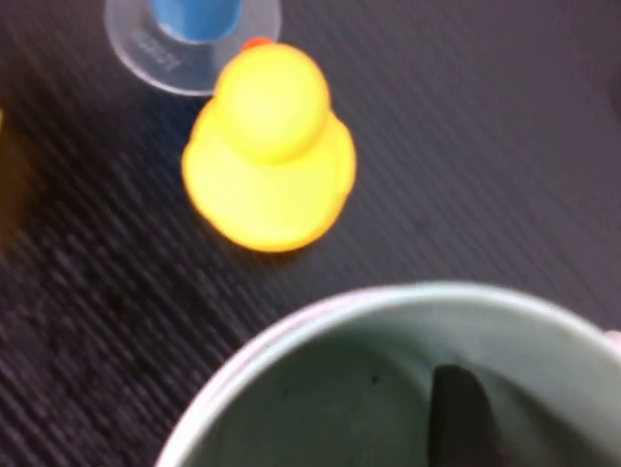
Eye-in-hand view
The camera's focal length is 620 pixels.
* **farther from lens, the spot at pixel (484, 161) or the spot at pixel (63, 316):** The spot at pixel (484, 161).
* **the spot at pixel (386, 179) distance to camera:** 22.2 centimeters.
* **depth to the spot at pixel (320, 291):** 21.1 centimeters.
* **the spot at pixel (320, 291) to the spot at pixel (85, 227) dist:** 8.0 centimeters.
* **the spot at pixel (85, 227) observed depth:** 20.6 centimeters.
